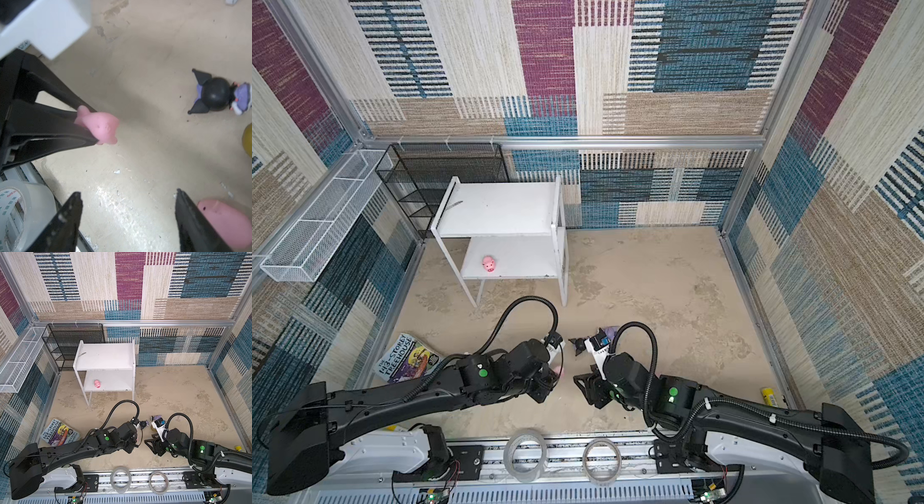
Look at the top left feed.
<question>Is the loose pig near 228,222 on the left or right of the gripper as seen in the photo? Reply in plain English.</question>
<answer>The loose pig near 228,222 lies to the gripper's right.</answer>
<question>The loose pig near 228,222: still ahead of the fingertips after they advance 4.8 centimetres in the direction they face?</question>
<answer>nope</answer>
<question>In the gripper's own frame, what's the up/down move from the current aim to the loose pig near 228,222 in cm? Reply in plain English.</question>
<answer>Seen from the wrist camera, the loose pig near 228,222 sits off the gripper axis vertically, at 6.4 centimetres down.</answer>
